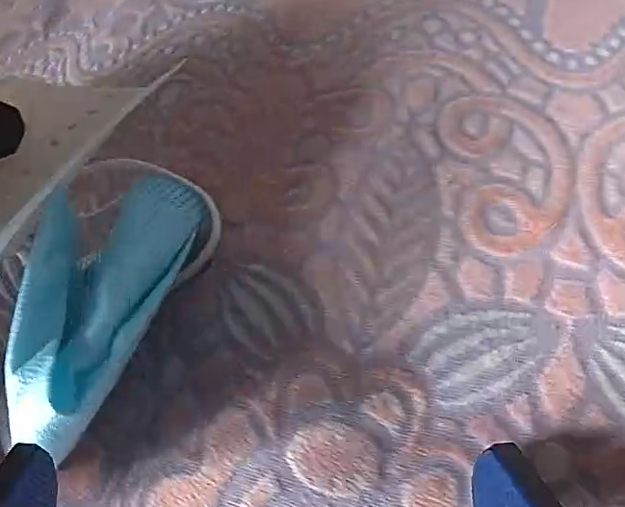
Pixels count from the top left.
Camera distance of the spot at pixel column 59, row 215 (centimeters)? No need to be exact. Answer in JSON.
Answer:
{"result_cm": 14}
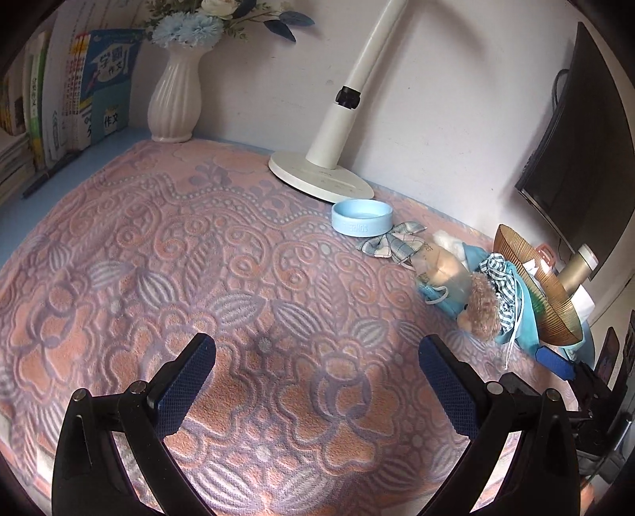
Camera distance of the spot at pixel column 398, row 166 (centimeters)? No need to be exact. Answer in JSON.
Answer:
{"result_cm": 42}
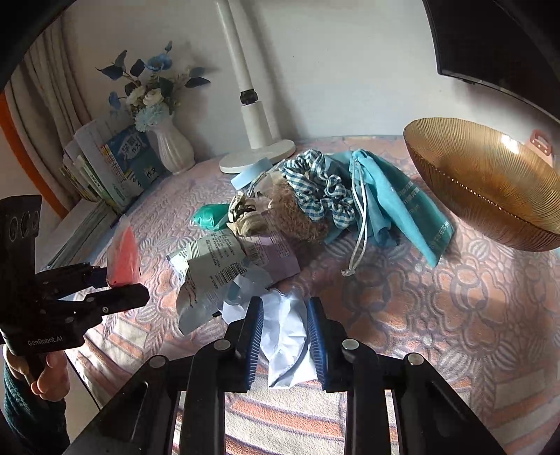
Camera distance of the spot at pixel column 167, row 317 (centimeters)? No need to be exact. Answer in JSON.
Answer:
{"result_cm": 19}
